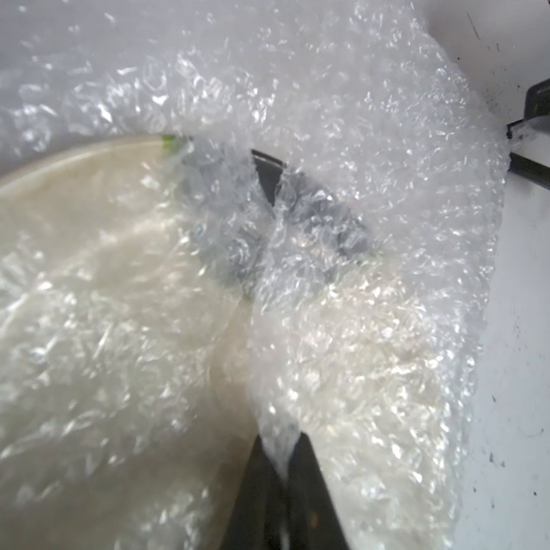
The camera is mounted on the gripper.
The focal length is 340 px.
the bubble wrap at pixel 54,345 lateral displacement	Left: 5.0 cm.
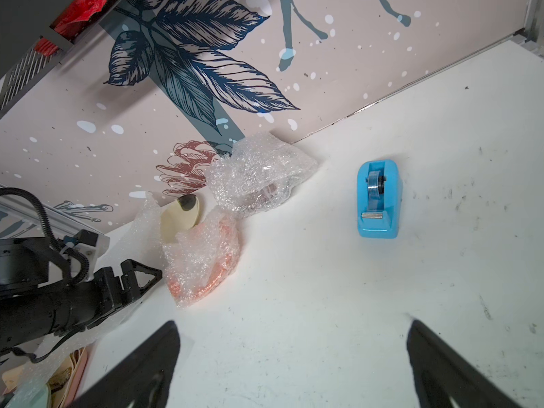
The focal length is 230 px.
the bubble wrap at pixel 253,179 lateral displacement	Left: 7.4 cm.
